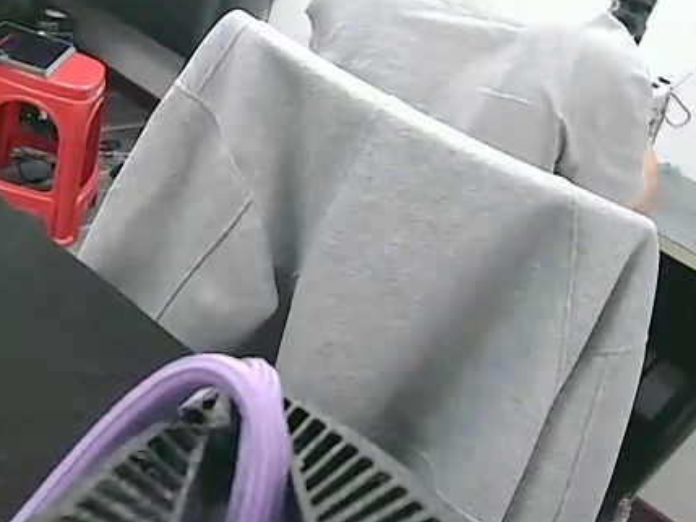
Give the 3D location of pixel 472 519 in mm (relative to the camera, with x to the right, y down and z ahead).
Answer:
(121, 253, 722)

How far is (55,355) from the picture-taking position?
569 mm

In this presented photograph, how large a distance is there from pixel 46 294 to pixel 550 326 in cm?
44.5

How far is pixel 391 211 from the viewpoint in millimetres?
698

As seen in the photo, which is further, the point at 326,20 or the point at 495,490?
the point at 326,20

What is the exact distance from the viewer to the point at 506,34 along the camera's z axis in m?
0.864

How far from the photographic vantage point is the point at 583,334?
65.4cm

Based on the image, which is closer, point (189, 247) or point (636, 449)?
point (189, 247)

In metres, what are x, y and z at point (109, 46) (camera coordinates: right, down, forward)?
(-0.813, -0.734, 2.466)

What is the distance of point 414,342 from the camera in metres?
0.735

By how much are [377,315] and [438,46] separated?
359 millimetres

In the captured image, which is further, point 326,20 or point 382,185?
point 326,20

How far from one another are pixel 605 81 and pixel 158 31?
1.868m

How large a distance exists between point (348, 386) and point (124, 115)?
1881 millimetres

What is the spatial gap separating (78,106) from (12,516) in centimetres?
133.9

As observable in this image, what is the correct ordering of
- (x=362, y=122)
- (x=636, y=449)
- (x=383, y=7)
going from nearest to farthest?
(x=362, y=122) → (x=383, y=7) → (x=636, y=449)

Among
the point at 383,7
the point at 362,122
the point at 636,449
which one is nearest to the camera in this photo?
the point at 362,122

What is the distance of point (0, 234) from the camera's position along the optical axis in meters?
0.666

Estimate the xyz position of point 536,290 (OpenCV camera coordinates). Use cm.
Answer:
(16.7, 2.7, 66.7)

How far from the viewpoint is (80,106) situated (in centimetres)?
162.0

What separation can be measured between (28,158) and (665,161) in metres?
1.566

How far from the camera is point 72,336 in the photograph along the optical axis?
595 mm

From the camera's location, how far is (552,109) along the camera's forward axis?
2.758 feet
